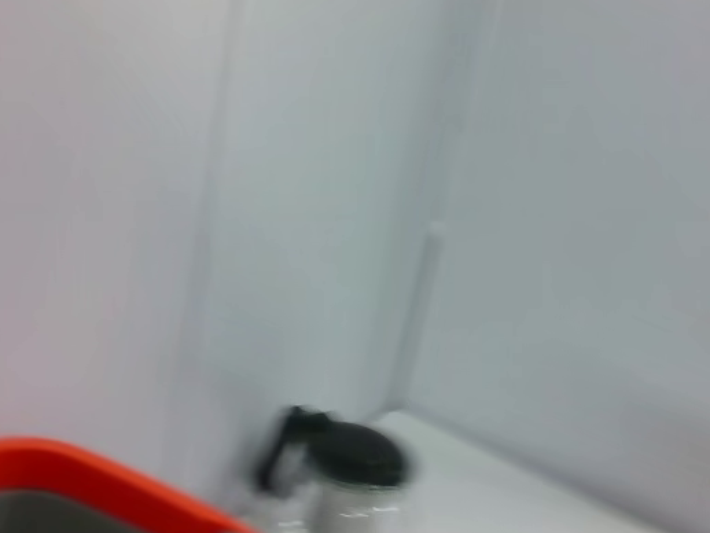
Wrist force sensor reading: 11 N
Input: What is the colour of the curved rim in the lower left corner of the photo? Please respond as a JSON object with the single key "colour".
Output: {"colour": "red-orange"}
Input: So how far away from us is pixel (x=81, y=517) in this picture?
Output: In this image, the depth of pixel (x=81, y=517) is roughly 40.3 cm.
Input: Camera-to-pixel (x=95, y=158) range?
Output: The distance from the camera to pixel (x=95, y=158) comes out to 44.3 cm.
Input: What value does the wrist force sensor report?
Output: The wrist force sensor reports 11 N.
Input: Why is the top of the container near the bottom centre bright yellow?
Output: It is black, not yellow.
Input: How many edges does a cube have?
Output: A cube has twelve edges.
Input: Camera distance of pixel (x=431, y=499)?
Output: Pixel (x=431, y=499) appears at a camera distance of 76.6 cm.
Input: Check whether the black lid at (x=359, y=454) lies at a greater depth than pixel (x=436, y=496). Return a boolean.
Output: False
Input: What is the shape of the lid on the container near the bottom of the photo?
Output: The lid is round.
